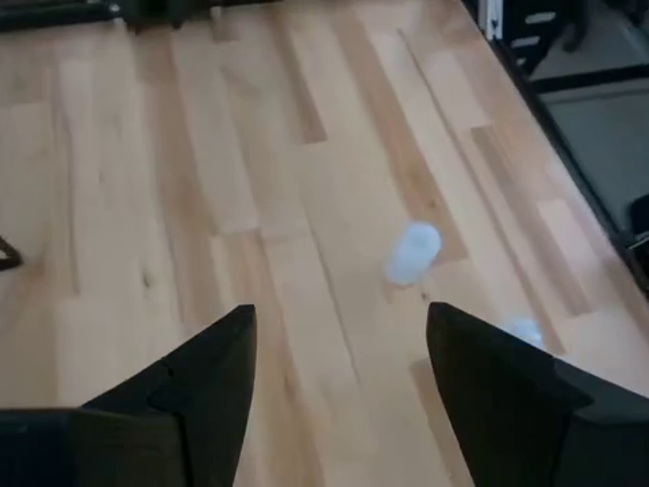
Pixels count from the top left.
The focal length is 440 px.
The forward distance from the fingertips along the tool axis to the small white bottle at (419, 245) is 21.3 centimetres.
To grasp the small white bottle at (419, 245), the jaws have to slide right.
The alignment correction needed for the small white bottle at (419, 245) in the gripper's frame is 7.7 centimetres to the right and 5.4 centimetres down.
